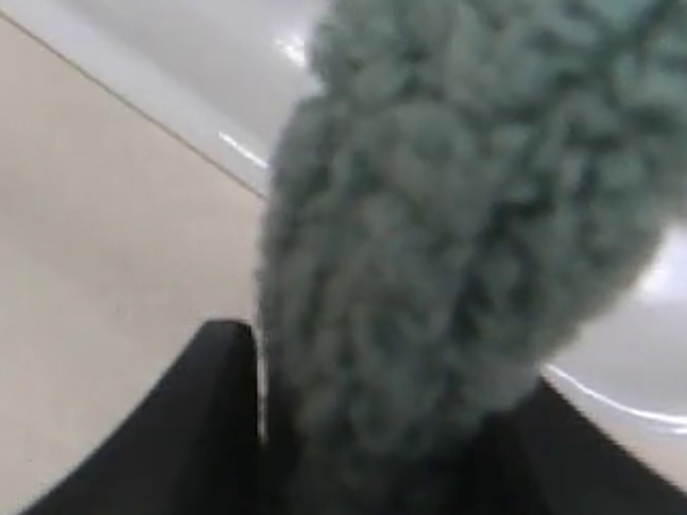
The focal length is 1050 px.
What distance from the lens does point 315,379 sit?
9.8 centimetres

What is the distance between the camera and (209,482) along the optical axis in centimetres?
8.6

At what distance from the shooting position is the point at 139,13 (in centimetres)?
18.4

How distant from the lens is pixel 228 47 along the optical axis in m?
0.182

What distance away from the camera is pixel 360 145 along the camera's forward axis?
0.090 meters

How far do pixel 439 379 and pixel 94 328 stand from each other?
0.340ft

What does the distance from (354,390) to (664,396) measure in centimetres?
9.5

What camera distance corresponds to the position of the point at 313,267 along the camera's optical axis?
9.6 cm

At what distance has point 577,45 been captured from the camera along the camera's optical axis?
3.11 inches

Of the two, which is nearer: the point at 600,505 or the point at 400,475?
the point at 600,505

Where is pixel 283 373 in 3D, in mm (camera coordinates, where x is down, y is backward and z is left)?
(11, -103, 6)

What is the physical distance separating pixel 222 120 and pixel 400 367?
99 millimetres

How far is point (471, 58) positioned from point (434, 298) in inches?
0.79

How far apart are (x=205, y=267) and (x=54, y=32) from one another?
0.167 feet

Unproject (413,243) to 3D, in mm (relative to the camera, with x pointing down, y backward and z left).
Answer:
(-1, -87, -6)

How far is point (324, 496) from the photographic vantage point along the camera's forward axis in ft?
0.342

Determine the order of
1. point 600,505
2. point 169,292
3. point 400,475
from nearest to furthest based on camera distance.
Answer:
point 600,505, point 400,475, point 169,292

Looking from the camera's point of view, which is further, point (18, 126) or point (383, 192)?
point (18, 126)

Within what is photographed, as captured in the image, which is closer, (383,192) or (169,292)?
(383,192)

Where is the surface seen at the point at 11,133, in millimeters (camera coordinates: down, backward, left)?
(-22, -185, 60)

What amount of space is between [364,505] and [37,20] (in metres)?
0.120

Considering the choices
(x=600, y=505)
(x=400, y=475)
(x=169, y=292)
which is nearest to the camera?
(x=600, y=505)

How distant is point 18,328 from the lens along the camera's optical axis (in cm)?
18.4
